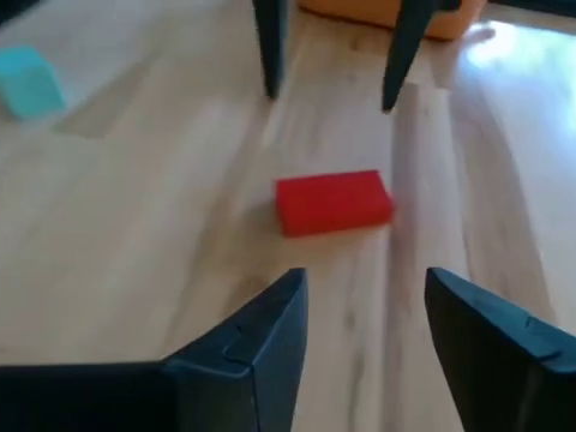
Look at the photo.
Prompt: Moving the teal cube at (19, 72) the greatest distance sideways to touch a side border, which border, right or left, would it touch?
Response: right

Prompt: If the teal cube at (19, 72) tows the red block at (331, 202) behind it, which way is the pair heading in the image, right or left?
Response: left

